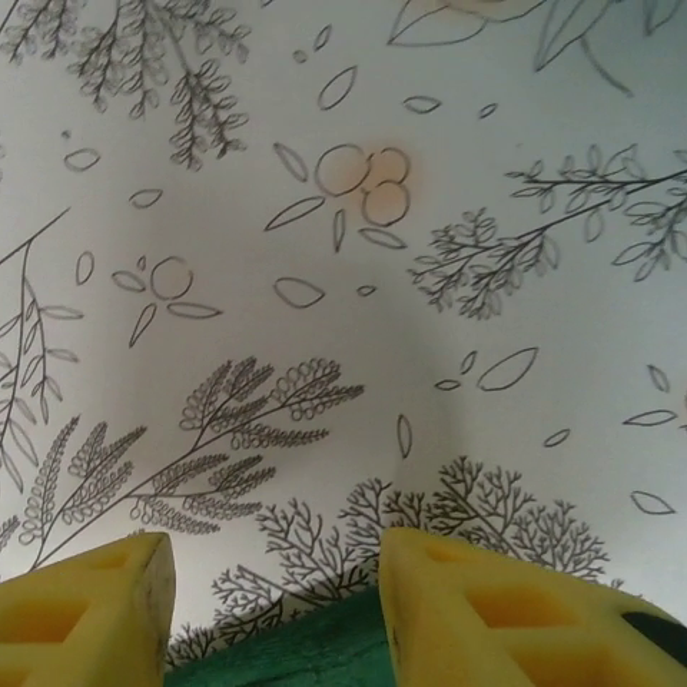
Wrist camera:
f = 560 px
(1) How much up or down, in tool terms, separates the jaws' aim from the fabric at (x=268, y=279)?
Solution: Around 0.039 m up, I think.
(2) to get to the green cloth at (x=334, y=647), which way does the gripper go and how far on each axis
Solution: Travel 0.010 m right, 0.019 m down and 0.003 m back.
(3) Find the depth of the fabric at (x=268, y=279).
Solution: It's about 0.102 m away.
